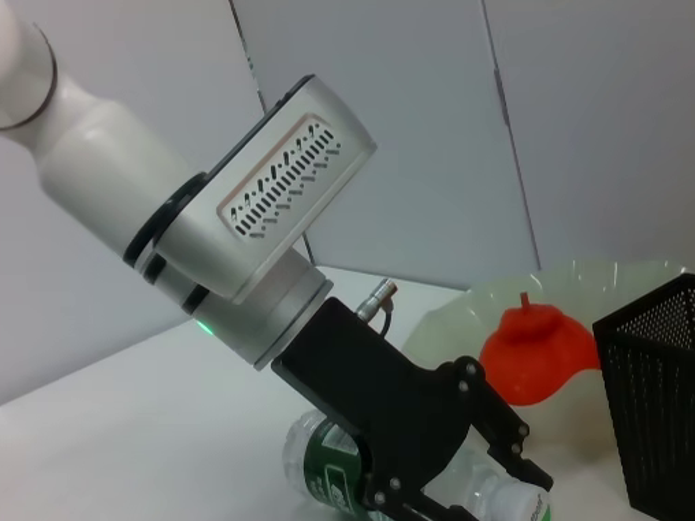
quick q: the point at 11,453 under 40 centimeters from the cam?
[A] Yes
[B] No
Answer: [B]
Which has the larger depth value, the point at 112,204 or the point at 253,111?
[A] the point at 253,111
[B] the point at 112,204
Answer: [A]
what is distance of the point at 413,358 to the camera
[A] 23.3 centimeters
[B] 90.0 centimeters
[C] 57.3 centimeters
[D] 36.5 centimeters
Answer: [C]
how much behind the point at 304,441 is the point at 127,62
[A] 123.5 centimeters
[B] 43.7 centimeters
[C] 73.5 centimeters
Answer: [B]
How far off is the point at 137,148 from whoever took this picture?
[A] 58.4 centimeters
[B] 37.5 centimeters
[C] 91.0 centimeters
Answer: [B]
